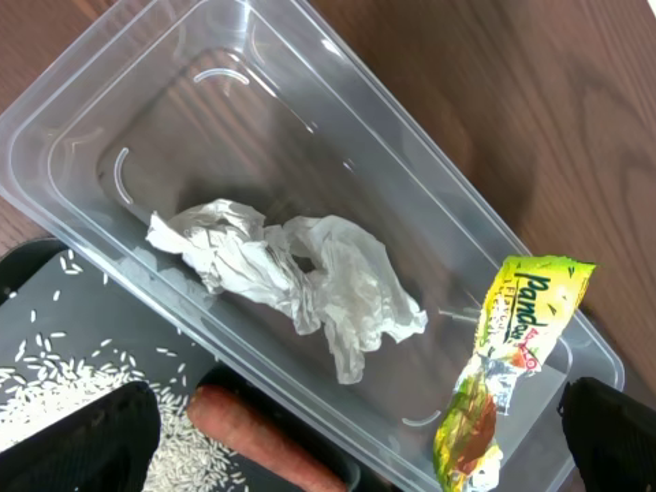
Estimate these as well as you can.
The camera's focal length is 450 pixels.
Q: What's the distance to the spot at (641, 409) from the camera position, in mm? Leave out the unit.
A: 73
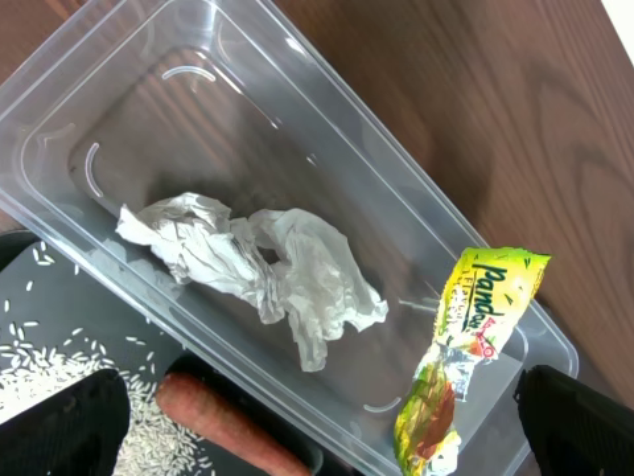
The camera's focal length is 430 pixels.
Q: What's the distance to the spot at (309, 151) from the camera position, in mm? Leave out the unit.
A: 294
